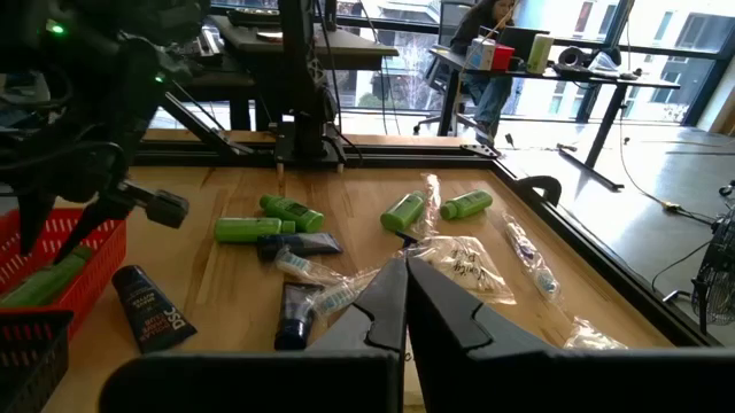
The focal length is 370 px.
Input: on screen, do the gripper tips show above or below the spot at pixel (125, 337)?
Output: In the photo, the gripper tips are above the spot at pixel (125, 337).
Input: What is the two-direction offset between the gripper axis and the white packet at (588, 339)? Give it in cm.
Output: The gripper should go 20.3 cm right and 20.0 cm down.
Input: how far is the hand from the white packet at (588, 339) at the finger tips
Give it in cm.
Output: Around 34.9 cm to the white packet at (588, 339).
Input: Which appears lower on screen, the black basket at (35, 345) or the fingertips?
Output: In the image, the black basket at (35, 345) appears lower than the fingertips.
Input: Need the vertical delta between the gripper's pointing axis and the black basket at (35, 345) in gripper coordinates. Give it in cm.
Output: Should be 15.0 cm down.
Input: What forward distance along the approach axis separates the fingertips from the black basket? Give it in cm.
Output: Looks like 13.5 cm.
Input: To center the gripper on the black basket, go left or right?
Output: For the black basket, it's left.
